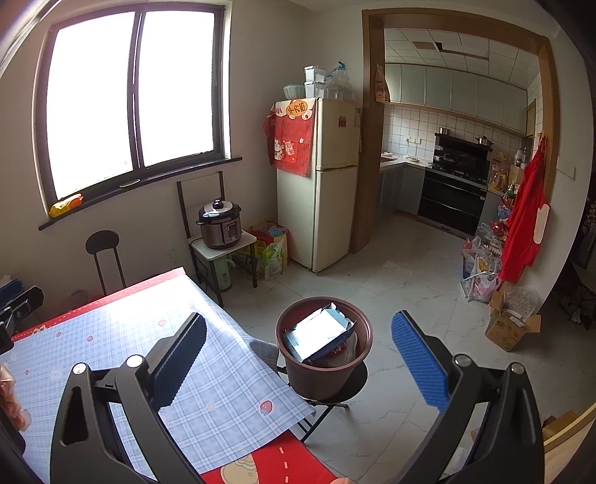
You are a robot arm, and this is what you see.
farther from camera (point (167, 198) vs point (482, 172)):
point (482, 172)
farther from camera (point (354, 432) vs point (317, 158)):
point (317, 158)
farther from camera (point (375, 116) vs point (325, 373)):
point (375, 116)
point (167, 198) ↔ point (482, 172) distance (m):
3.6
